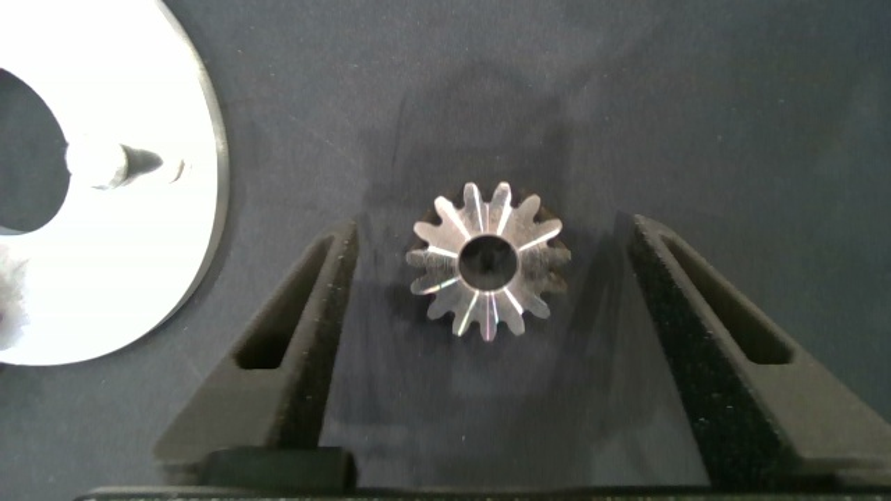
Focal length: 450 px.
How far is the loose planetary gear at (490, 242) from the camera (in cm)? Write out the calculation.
Actual size ≈ 3.6 cm
Endpoints: (476, 322), (502, 183)
Apparent size = √((502 − 476)² + (322 − 183)²) = 141 px
Depth = focal length × actual size / apparent size = 450 × 3.6 / 141 = 11.5 cm
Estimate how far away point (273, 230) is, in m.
0.14
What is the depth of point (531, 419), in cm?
15.1
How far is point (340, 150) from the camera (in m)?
0.14
